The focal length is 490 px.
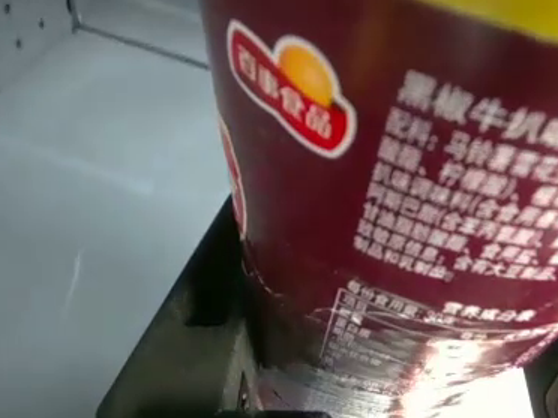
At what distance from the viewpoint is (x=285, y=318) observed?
7.5 centimetres

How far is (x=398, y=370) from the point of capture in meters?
0.073

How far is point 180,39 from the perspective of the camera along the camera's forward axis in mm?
324

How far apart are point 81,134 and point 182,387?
215 mm

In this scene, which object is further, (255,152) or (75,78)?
(75,78)

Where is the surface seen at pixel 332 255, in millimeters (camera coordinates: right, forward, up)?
(6, 58, -5)

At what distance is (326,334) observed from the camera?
7.2 centimetres

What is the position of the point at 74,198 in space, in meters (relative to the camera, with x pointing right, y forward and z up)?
(-0.091, 0.237, 0.005)

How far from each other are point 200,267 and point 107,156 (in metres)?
0.182

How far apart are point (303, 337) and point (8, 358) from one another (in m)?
0.157

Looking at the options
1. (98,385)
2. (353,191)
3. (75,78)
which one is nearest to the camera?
(353,191)

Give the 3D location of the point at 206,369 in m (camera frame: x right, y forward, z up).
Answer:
(-0.011, 0.076, -0.024)

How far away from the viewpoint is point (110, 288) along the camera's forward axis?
0.702 feet

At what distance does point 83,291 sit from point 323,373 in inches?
6.13

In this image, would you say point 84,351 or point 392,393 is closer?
point 392,393

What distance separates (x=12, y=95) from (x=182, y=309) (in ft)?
0.732

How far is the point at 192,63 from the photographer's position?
31.2 centimetres

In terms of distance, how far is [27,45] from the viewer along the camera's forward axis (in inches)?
10.37

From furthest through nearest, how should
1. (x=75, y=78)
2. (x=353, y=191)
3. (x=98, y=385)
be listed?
(x=75, y=78) → (x=98, y=385) → (x=353, y=191)

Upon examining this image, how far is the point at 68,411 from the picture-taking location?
185 millimetres

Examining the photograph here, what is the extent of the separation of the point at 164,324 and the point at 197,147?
0.644 ft

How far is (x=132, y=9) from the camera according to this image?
1.083 feet
